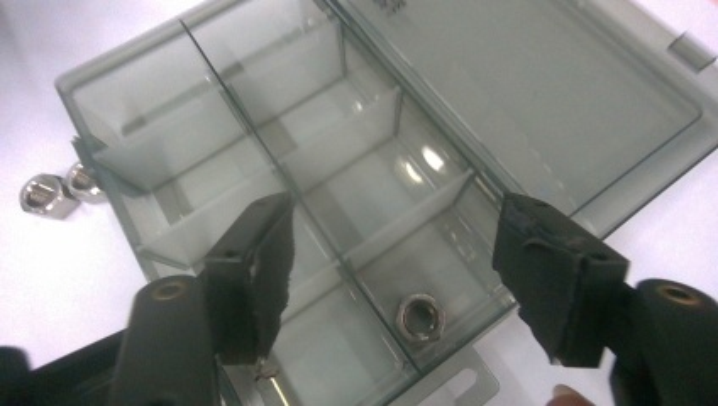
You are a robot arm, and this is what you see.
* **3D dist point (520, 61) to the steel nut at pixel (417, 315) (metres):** 0.154
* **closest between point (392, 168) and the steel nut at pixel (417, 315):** steel nut at pixel (417, 315)
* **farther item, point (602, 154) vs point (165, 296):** point (602, 154)
